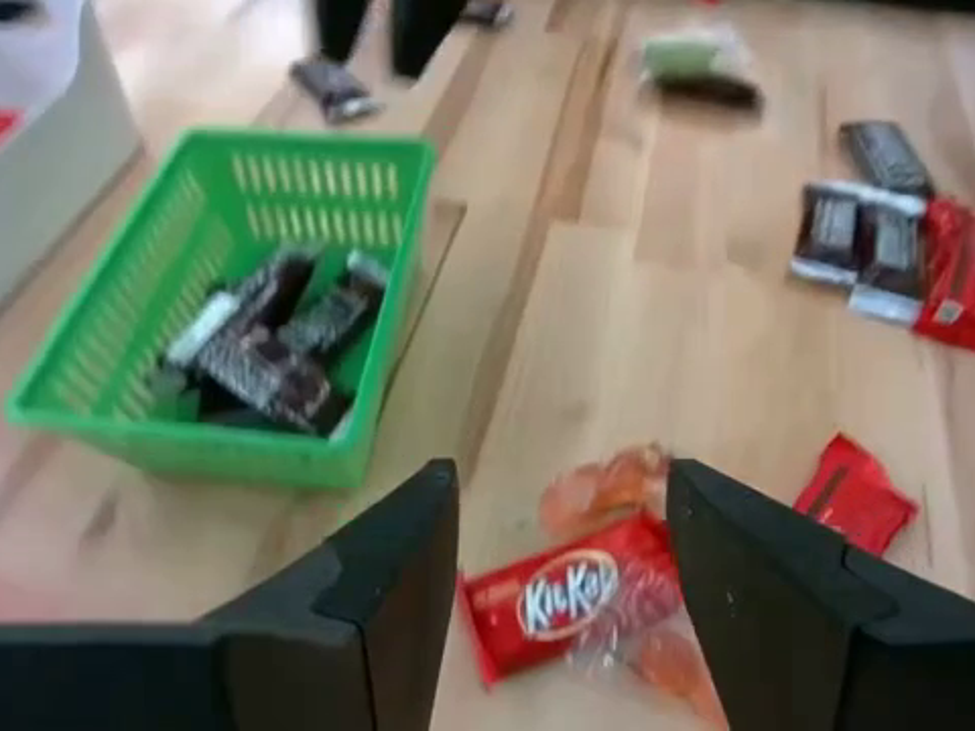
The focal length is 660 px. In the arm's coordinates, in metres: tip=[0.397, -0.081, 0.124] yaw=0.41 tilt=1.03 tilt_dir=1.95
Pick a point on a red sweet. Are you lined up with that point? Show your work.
Red sweet: at (565, 595)
Spot straight below the gripper: (524, 674)
Gap right in the picture ≈ 0.013 m
Gap up in the picture ≈ 0.022 m
Picture right, in the arm's axes = (cos(yaw), sin(yaw)) = (cos(0.41), sin(0.41)) = (0.917, 0.399)
Picture up, in the arm's axes = (-sin(yaw), cos(yaw)) = (-0.399, 0.917)
Move = gap right * picture right + gap up * picture up = 0.013 * (0.917, 0.399) + 0.022 * (-0.399, 0.917) = (0.003, 0.025) m
New position = tip + move = (0.397, -0.081) + (0.003, 0.025) = (0.400, -0.056) m
Distance to move = sqrt(0.003^2 + 0.025^2) = 0.025 m
Lined up (within 0.02 m)? 0.025 >= 0.02, so no
